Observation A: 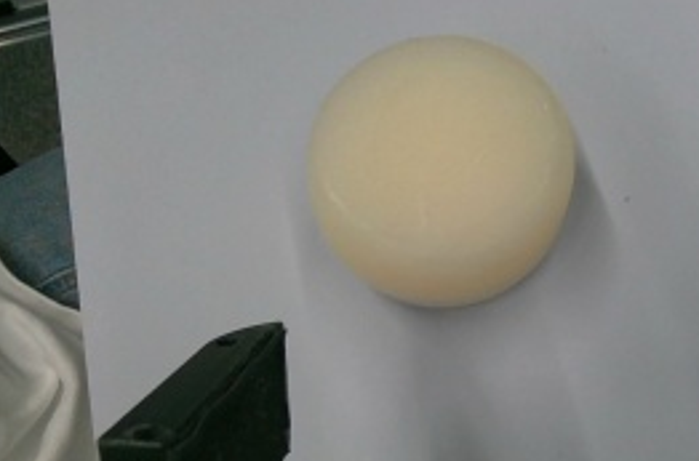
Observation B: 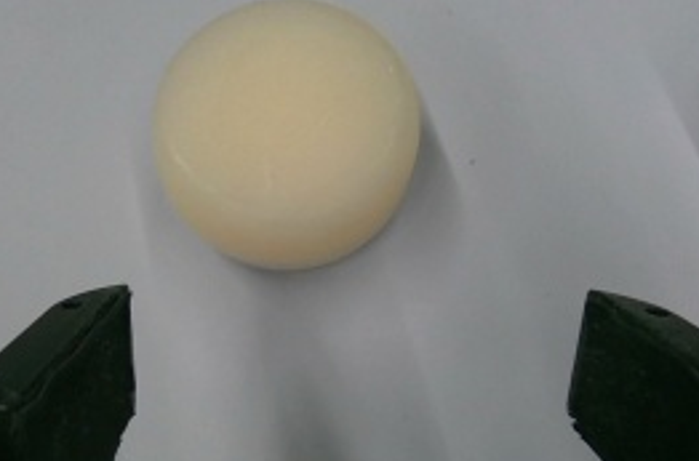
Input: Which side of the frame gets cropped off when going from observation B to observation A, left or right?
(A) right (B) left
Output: (A) right
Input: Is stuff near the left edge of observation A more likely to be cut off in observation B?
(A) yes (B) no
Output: (A) yes
